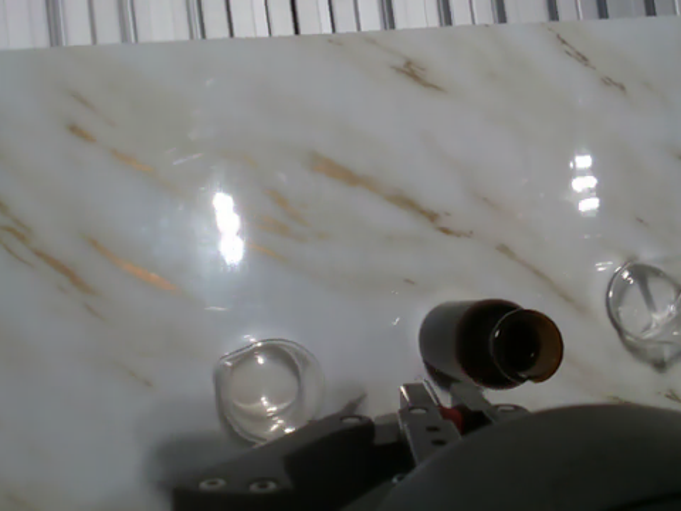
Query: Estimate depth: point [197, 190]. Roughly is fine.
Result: 43 centimetres
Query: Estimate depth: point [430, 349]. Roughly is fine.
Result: 44 centimetres
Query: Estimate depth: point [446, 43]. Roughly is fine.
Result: 48 centimetres
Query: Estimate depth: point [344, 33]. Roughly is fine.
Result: 46 centimetres
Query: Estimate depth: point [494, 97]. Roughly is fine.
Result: 49 centimetres
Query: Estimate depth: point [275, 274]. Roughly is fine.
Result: 44 centimetres
